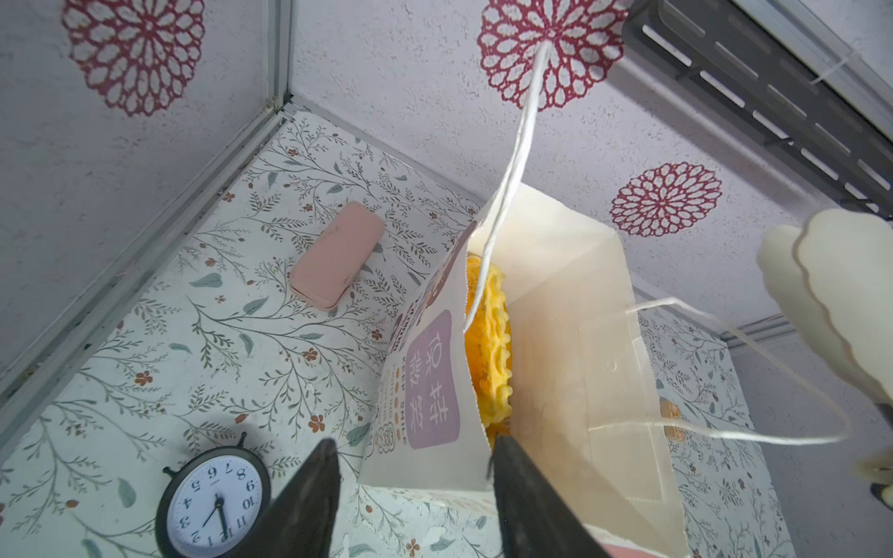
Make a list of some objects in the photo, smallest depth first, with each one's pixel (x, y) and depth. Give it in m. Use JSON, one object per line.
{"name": "white paper gift bag", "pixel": [581, 362], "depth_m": 0.252}
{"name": "black alarm clock", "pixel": [208, 506], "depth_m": 0.273}
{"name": "yellow object", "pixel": [488, 339], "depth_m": 0.294}
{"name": "white flower-shaped object", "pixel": [141, 56], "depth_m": 0.321}
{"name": "pink phone case", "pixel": [325, 271], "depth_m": 0.414}

